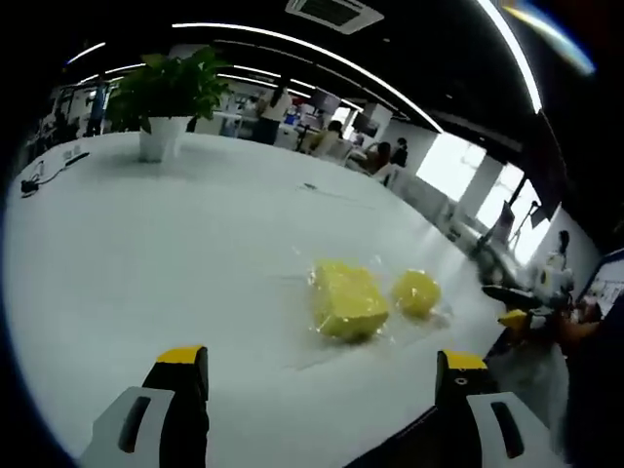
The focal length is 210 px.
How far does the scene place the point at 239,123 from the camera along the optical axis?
240.9 centimetres

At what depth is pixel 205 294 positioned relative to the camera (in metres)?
0.186

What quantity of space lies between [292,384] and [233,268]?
5.82 inches

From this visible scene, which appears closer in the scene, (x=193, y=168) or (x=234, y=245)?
(x=234, y=245)

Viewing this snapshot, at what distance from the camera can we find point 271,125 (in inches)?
89.65

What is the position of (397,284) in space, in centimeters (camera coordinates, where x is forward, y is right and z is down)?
(30.8, 11.7, 4.7)

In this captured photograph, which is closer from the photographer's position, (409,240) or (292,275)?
(292,275)

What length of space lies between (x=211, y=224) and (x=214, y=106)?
16.33 inches

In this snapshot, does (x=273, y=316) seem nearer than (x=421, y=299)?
Yes

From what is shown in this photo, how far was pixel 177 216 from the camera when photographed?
256 mm

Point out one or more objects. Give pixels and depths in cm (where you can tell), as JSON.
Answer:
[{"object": "rounder block", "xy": [417, 291], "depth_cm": 28.1}, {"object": "potted green plant", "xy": [161, 127]}, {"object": "white table", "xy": [146, 263], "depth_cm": 17.3}, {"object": "rectangular block", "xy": [349, 300], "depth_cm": 20.8}, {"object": "cable", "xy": [46, 180]}]

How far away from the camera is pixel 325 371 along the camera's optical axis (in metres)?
0.173

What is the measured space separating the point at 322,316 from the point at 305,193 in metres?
0.397

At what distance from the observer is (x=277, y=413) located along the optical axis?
12.5cm

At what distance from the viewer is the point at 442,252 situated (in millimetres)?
641

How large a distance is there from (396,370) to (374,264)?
8.15 inches

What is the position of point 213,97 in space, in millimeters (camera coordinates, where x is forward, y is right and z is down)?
(368, -290, -413)

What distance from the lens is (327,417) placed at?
5.32 inches
